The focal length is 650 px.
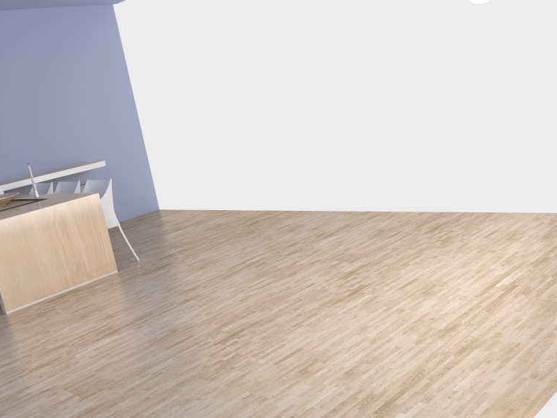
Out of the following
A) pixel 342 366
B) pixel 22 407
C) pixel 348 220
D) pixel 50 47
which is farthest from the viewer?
pixel 50 47

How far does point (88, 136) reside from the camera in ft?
26.6

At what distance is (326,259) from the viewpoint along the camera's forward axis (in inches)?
193

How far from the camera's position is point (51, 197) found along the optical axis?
19.7 feet

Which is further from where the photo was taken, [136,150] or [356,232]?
[136,150]

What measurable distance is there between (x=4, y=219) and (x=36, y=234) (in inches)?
11.2

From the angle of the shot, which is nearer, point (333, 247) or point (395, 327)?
point (395, 327)

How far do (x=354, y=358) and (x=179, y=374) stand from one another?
0.90m

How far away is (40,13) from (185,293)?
463 centimetres

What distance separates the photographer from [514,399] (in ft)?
8.19

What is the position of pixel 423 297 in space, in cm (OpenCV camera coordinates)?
(83, 51, 375)

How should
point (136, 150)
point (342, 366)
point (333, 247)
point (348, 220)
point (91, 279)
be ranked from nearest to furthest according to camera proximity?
point (342, 366), point (333, 247), point (91, 279), point (348, 220), point (136, 150)

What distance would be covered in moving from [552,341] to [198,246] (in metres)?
3.81

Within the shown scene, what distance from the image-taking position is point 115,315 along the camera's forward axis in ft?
14.9

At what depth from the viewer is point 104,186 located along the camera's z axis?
610 centimetres

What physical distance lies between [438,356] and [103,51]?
6.57 m

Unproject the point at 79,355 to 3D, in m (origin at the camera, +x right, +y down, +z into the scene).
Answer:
(-1.18, 0.87, 3.88)

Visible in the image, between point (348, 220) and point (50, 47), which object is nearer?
point (348, 220)

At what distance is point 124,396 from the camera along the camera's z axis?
3.20 meters

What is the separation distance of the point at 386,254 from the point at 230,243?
1779 mm

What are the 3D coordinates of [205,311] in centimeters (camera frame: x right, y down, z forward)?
(-48, 66, 424)

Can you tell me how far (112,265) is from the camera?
5.72m

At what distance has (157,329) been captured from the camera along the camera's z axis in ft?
13.4
